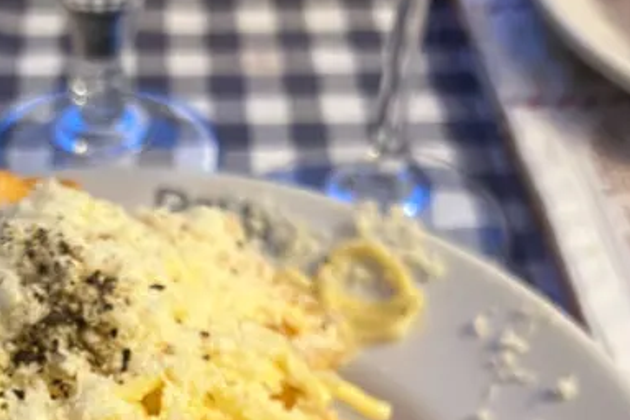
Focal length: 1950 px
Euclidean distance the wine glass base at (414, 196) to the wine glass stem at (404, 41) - 4 centimetres.
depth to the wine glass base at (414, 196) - 56 centimetres.
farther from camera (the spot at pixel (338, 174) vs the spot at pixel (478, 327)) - The spot at pixel (338, 174).
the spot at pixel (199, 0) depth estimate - 65 centimetres.
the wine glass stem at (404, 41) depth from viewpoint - 54 centimetres.
